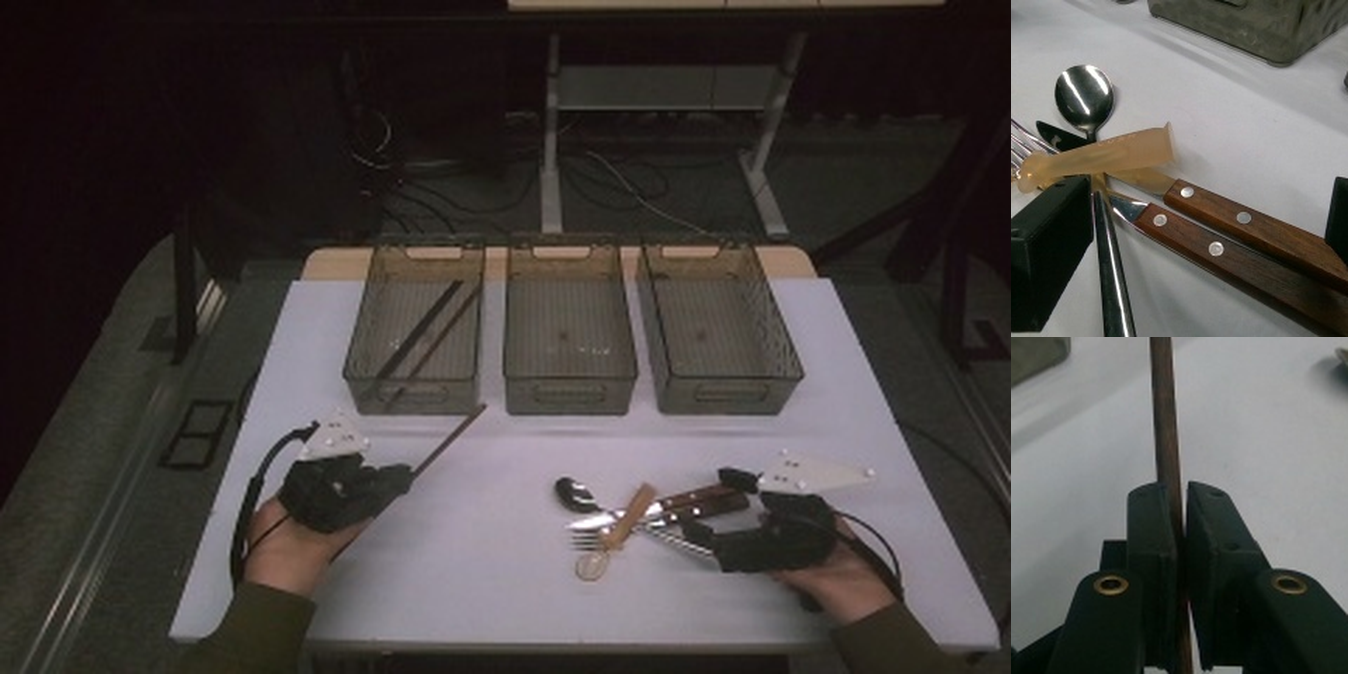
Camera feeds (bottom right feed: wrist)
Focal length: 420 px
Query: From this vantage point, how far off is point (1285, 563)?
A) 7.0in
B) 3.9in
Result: A) 7.0in
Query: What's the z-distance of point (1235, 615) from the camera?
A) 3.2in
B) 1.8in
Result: A) 3.2in
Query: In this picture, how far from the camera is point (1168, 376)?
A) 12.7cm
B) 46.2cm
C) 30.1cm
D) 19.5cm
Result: A) 12.7cm
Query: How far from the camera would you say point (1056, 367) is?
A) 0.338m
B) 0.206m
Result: B) 0.206m
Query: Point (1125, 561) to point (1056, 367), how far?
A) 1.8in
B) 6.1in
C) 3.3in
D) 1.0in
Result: B) 6.1in
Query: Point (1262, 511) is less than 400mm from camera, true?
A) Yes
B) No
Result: A) Yes
